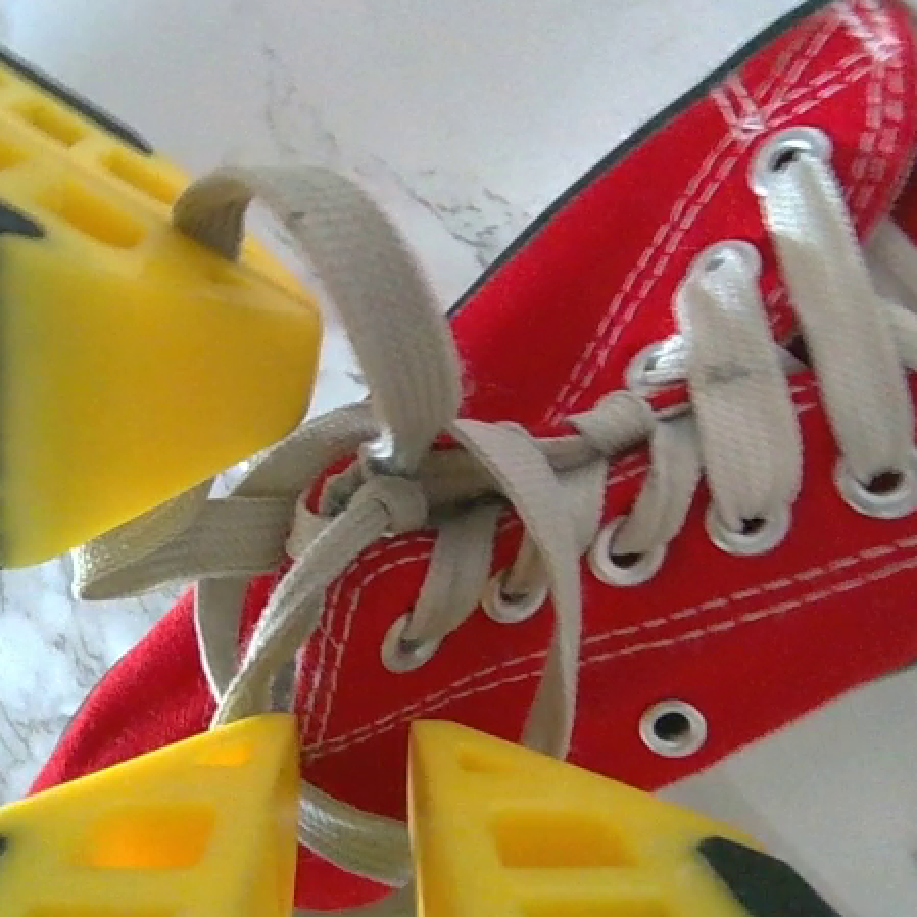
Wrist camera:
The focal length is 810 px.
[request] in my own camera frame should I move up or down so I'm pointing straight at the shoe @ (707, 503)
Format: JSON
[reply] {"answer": "up"}
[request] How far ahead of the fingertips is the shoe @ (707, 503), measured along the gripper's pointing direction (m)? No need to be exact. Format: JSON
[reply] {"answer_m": 0.02}
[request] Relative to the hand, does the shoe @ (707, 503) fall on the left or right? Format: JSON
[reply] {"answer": "right"}
